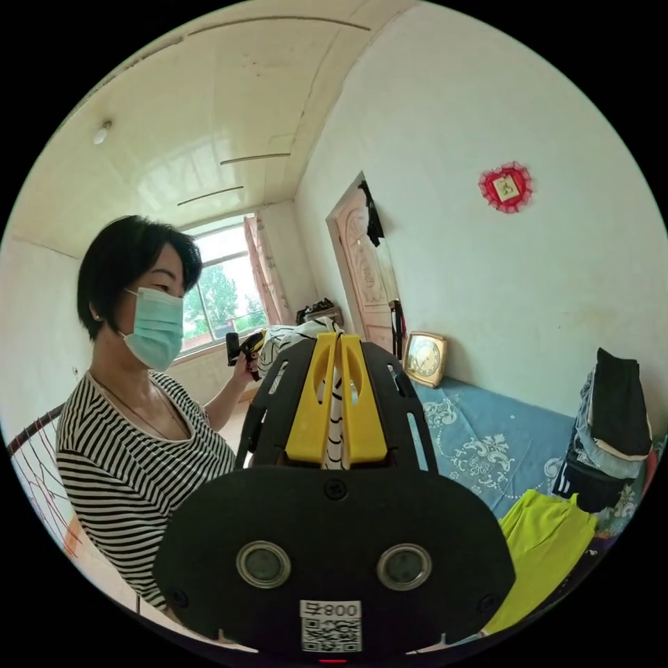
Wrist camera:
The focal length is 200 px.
I want to know how far the surface at (387, 238) is from the camera. Measure in m. Reply in plain English. From the lens, the surface at (387, 238) is about 1.54 m away.
Give the depth of the surface at (355, 243) relative to the camera. Measure in m. Reply in plain English. Seen from the camera, the surface at (355, 243) lies at a depth of 2.22 m.
Please tell me the depth of the surface at (346, 281) as seen from the camera. Measure in m. Reply in plain English. Along the camera's viewing axis, the surface at (346, 281) is 2.70 m out.
Tell me the distance from the viewpoint to the surface at (417, 192). Measure in m. Reply in plain English. The range from the camera to the surface at (417, 192) is 1.06 m.
What's farther from the viewpoint: the surface at (324, 190) or the surface at (435, 252)? Reply in plain English. Checking the surface at (324, 190) against the surface at (435, 252), the farther from the camera turns out to be the surface at (324, 190).
Depth to the surface at (283, 229), please. Measure in m. Reply in plain English. The camera's distance to the surface at (283, 229) comes out to 3.53 m.
How far is the surface at (417, 192) located from the surface at (435, 252) in m? Reply in plain English. The real-world distance between the surface at (417, 192) and the surface at (435, 252) is approximately 0.45 m.
I want to know how far the surface at (324, 190) is from the surface at (355, 243). Measure in m. Reply in plain English. Between the surface at (324, 190) and the surface at (355, 243), the distance is 1.00 m.
